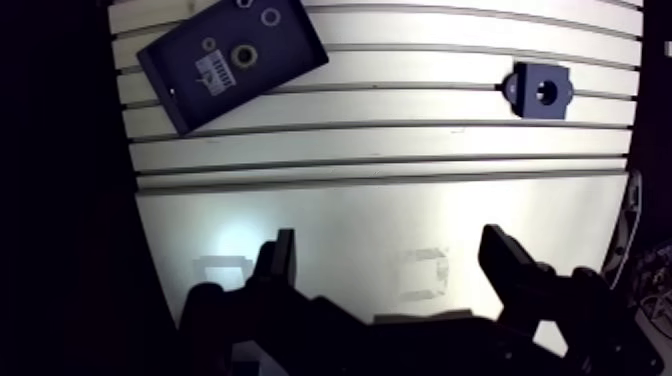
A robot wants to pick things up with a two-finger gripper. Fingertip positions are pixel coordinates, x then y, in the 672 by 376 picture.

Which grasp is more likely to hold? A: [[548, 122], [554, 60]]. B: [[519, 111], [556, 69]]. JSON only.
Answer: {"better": "A", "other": "too_narrow"}

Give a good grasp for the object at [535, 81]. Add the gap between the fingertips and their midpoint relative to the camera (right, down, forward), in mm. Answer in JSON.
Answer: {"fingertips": [[535, 120], [539, 59]], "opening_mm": 87, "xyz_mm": [298, -140, 454]}

